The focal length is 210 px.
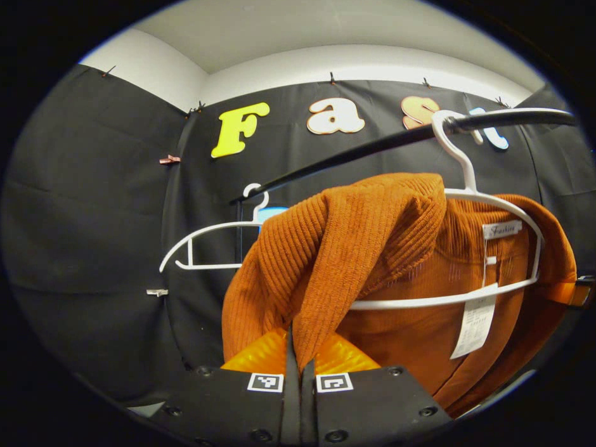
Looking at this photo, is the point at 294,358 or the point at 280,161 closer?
the point at 294,358

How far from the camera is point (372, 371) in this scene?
61mm

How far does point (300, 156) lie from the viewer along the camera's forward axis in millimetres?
725

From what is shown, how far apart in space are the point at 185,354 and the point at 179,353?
0.117 ft

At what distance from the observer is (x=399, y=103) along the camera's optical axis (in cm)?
64.9

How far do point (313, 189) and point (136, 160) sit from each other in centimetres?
85.4

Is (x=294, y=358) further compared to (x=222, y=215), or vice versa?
(x=222, y=215)

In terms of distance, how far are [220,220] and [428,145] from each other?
88.7 centimetres

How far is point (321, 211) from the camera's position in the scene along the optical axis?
11.4 cm

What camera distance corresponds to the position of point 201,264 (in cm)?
79.7

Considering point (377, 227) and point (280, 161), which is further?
point (280, 161)

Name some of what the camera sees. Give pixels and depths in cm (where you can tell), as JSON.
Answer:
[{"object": "garment", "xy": [339, 249], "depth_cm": 10.2}, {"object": "thin white hanger", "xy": [471, 183]}, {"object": "white paper tag", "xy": [473, 322]}]

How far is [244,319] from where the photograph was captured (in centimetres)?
12.1

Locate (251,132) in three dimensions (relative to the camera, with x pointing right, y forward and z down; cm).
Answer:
(-20.8, 80.5, -45.8)

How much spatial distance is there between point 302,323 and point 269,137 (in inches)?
32.91

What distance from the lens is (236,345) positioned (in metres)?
0.113

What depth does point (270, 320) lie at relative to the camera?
12.1 cm

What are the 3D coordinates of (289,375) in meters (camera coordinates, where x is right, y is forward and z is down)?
(-0.005, 0.070, 0.081)
